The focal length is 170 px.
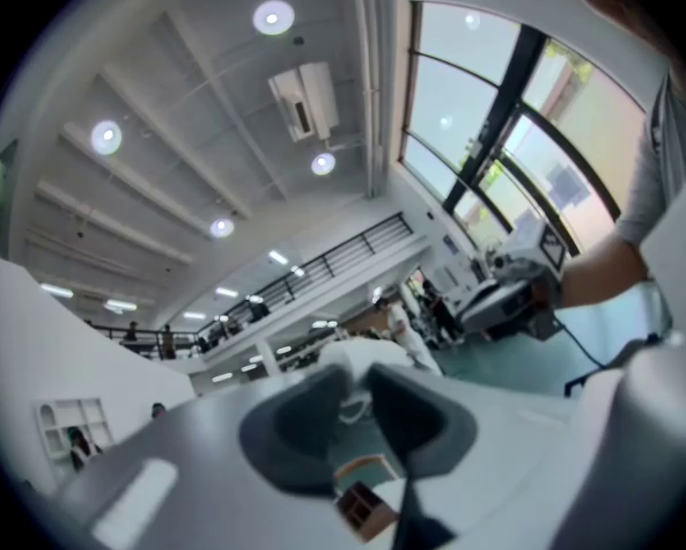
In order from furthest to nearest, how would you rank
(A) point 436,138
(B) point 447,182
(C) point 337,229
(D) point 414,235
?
(C) point 337,229 → (D) point 414,235 → (B) point 447,182 → (A) point 436,138

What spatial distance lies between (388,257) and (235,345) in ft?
15.403

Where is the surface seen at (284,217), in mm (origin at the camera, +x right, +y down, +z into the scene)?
(-1816, -1781, 5119)

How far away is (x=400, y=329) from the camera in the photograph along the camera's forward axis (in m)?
2.366

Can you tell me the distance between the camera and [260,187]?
14.937 feet

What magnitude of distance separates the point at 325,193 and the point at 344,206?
29.44 inches

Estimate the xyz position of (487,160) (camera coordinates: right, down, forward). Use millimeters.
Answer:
(2084, -1708, 1824)

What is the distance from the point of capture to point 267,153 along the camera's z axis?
367.7 centimetres

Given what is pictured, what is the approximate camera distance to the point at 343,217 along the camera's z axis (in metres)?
4.937

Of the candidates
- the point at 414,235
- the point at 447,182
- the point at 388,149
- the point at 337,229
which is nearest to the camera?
the point at 447,182

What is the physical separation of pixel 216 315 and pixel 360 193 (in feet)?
28.607

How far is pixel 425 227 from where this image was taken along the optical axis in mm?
3956

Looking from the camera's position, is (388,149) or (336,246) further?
(336,246)

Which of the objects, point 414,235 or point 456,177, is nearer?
point 456,177

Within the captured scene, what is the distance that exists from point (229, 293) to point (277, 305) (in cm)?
367.7

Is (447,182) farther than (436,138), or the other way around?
(447,182)

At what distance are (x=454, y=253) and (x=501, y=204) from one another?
151.6 cm

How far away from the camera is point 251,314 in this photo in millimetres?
4962

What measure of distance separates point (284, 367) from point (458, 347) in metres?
4.292

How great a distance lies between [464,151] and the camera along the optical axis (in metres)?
2.152

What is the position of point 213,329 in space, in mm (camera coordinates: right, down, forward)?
(-4280, 1754, 4892)

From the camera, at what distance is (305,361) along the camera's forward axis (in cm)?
406.5

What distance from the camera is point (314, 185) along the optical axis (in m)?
5.045
